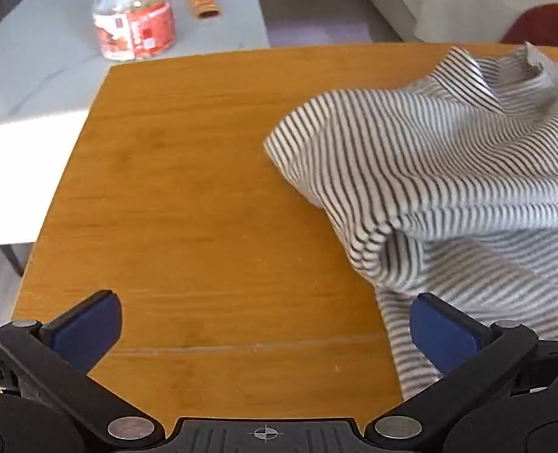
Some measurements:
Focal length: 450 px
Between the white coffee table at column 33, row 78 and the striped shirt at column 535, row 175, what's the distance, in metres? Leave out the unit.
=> 0.678
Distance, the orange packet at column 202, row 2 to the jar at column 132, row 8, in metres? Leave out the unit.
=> 0.213
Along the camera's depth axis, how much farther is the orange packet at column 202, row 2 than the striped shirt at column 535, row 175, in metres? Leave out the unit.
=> 0.540
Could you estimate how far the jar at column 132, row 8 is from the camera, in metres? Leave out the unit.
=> 0.545
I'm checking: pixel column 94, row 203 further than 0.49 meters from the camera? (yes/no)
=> No
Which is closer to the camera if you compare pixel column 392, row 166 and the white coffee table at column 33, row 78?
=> pixel column 392, row 166
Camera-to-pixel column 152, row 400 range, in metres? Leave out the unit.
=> 0.166
